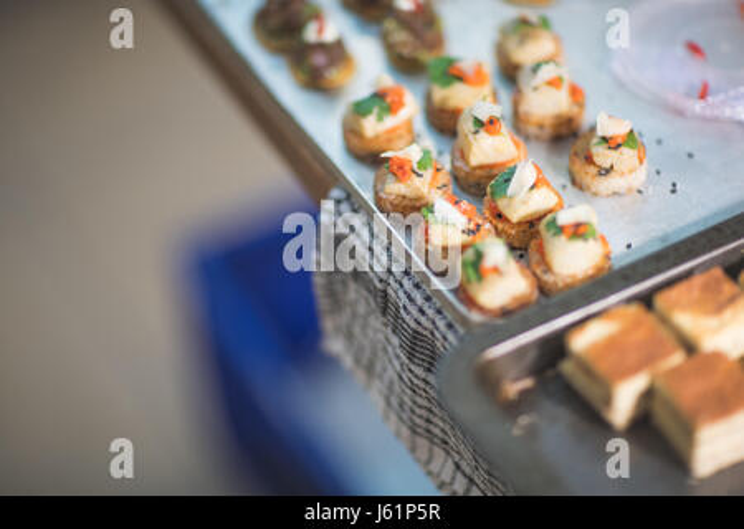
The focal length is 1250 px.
Is the breadth of the bread base of canapé at pixel (561,280) smaller than 20 mm? Return a boolean. Answer: false
How wide does the toasted bread square at pixel (619,361) measure (mm)? Answer: 44 mm or so.
If I drew a straight line from the bread base of canapé at pixel (561,280) to the toasted bread square at pixel (619,361), how long would it be (mm)? Answer: 66 mm or so.
